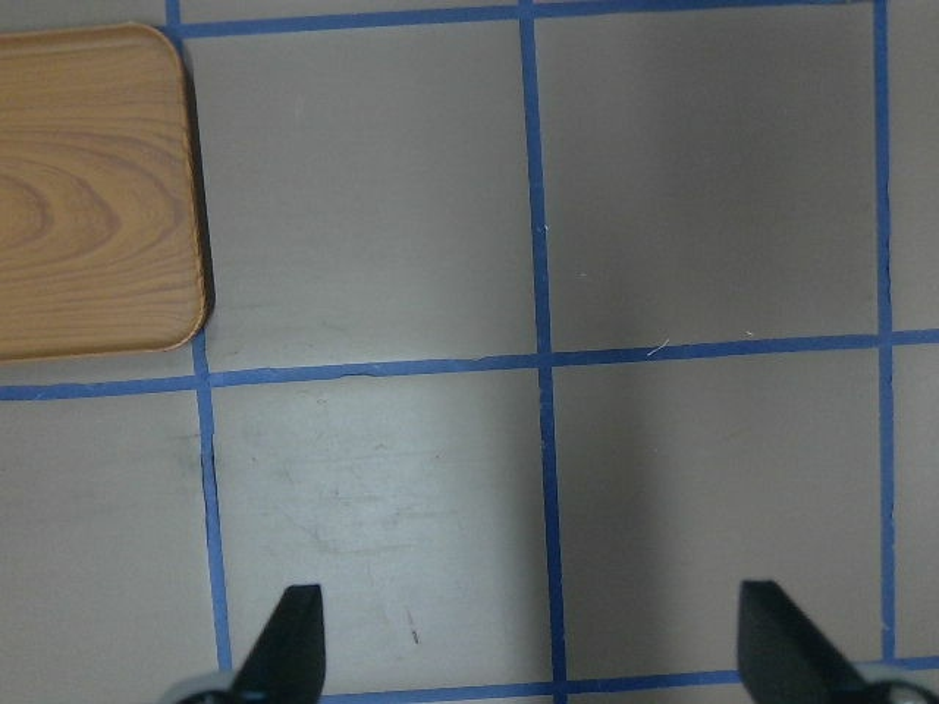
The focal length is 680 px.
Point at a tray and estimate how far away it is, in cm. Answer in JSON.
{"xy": [103, 270], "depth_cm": 47.2}
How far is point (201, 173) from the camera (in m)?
0.472
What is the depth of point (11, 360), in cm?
47.4
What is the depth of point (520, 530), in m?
0.487
